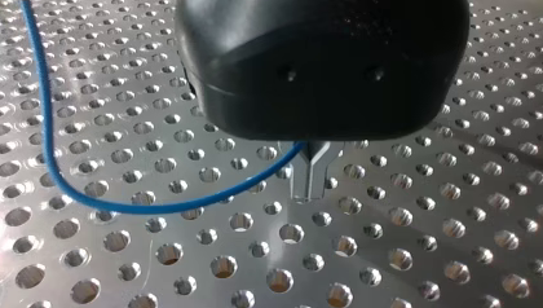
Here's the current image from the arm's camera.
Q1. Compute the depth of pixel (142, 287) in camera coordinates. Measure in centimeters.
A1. 13.1 cm

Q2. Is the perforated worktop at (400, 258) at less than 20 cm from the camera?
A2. yep

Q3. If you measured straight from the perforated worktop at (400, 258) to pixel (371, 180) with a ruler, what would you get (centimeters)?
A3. 3.7 cm

